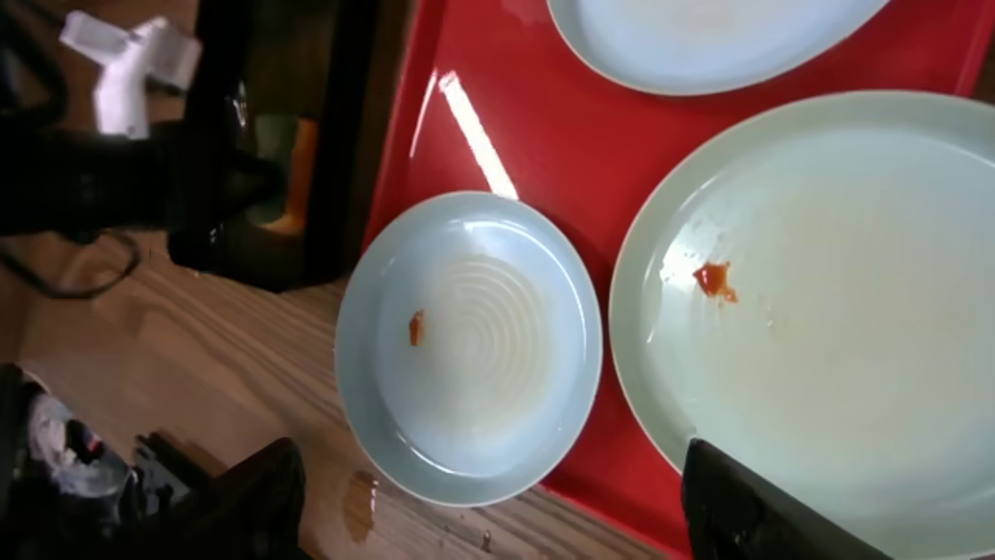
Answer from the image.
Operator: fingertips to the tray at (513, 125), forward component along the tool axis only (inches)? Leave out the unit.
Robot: 10.2
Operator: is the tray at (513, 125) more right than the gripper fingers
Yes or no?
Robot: Yes.
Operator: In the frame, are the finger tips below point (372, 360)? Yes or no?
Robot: Yes.
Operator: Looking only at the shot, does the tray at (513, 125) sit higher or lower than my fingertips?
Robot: Higher.
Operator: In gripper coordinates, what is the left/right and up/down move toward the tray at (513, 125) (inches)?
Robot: right 0.4, then up 1.0
